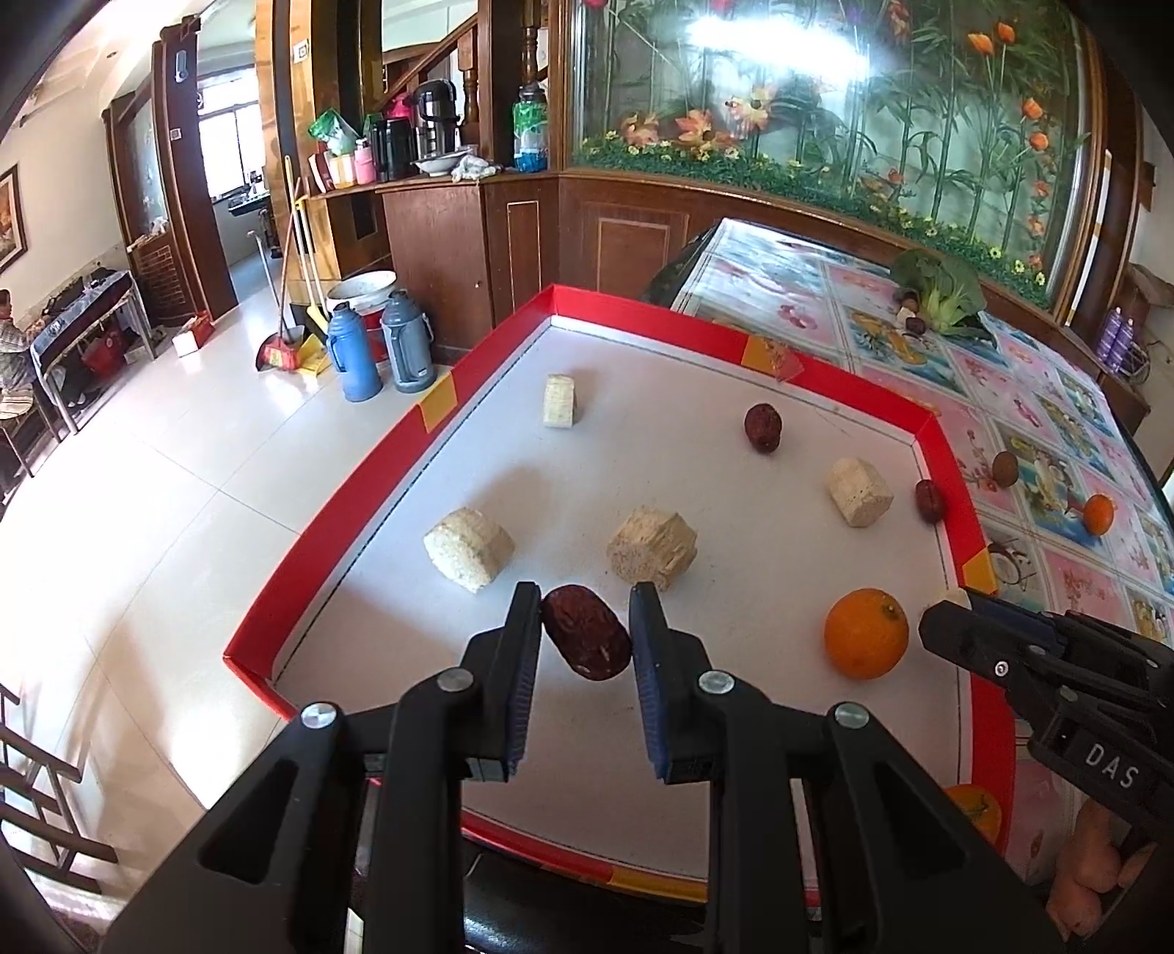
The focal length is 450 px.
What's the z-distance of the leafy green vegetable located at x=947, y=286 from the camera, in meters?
Around 0.354 meters.

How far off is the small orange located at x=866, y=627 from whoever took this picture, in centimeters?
Around 12.0 centimeters.

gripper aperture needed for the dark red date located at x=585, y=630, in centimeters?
Around 1.7 centimeters.

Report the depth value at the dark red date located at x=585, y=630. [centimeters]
Around 10.9 centimeters.

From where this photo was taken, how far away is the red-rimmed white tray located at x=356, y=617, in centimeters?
Around 13.7 centimeters.

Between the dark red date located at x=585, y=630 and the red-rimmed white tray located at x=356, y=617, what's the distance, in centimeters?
Around 8.4 centimeters.

